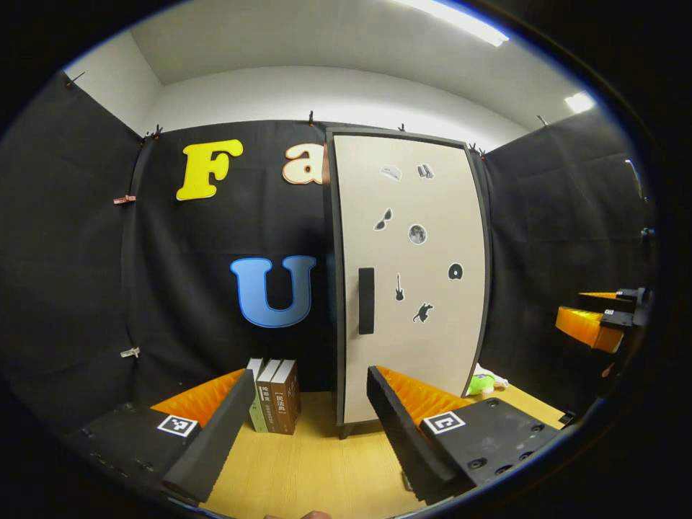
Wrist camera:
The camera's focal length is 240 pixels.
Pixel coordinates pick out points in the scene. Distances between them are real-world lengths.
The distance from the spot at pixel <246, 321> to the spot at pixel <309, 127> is one hundred four centimetres.
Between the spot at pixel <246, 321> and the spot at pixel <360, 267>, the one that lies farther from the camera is the spot at pixel <246, 321>.
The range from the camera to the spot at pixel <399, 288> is forty-eight centimetres.
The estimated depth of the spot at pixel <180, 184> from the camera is seventy-six centimetres.
